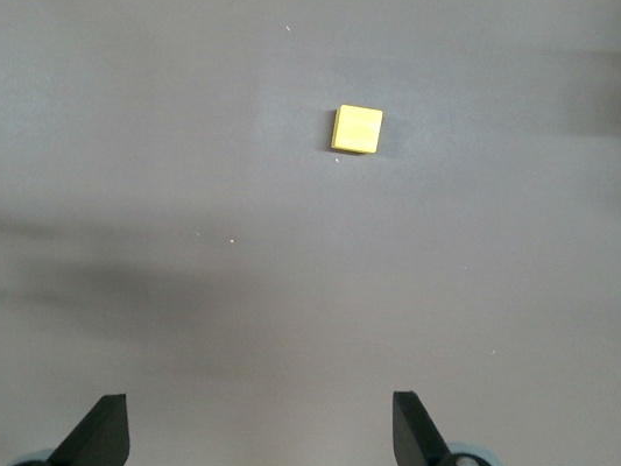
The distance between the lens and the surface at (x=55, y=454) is 114 millimeters.
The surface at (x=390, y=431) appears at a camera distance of 643 millimeters.
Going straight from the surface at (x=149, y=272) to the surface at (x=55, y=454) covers 502 millimeters.
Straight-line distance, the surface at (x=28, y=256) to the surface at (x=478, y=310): 611 millimeters.
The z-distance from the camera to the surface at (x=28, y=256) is 583 millimeters.
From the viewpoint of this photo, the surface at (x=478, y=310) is 621 millimeters away.
